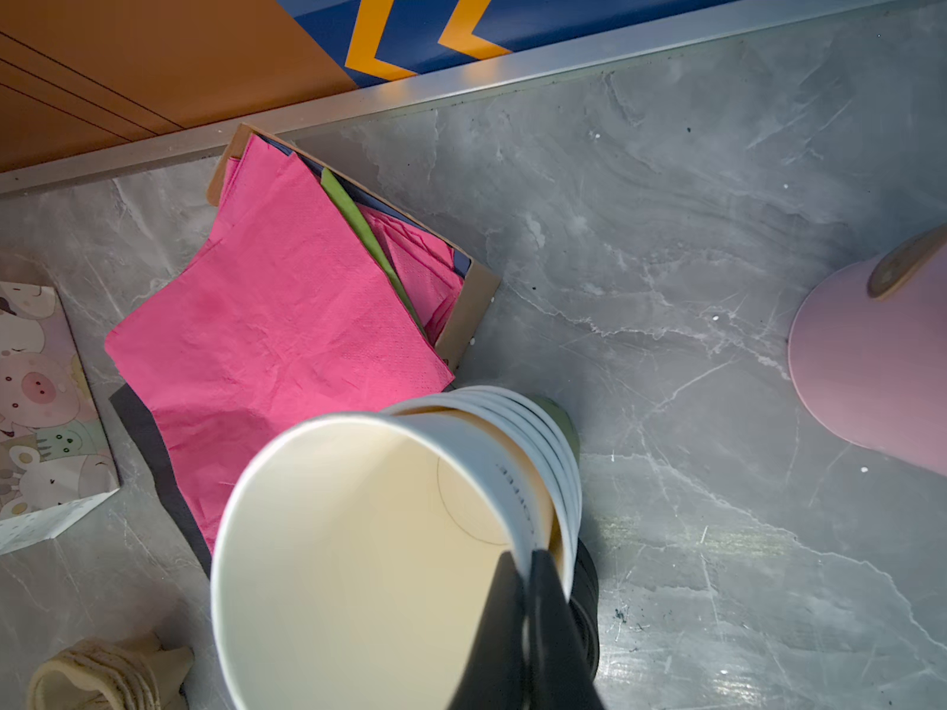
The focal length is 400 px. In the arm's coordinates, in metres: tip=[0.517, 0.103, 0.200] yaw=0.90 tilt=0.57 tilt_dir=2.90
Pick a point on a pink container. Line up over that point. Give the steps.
Pink container: at (924, 368)
Where the gripper would land: (545, 524)
Gap right in the image ≈ 0.122 m
Gap up in the image ≈ 0.043 m
Image right, in the arm's axes = (cos(yaw), sin(yaw)) = (cos(0.90), sin(0.90)) = (0.622, 0.783)
Image up, in the arm's axes = (-sin(yaw), cos(yaw)) = (-0.783, 0.622)
Move = gap right × image right + gap up × image up = 0.122 × (0.622, 0.783) + 0.043 × (-0.783, 0.622) = (0.042, 0.122) m
New position = tip + move = (0.517, 0.103) + (0.042, 0.122) = (0.559, 0.225) m
Distance to move = √(0.042² + 0.122²) = 0.129 m
Lined up before moving (within 0.02 m)? 0.129 ≥ 0.02, so no
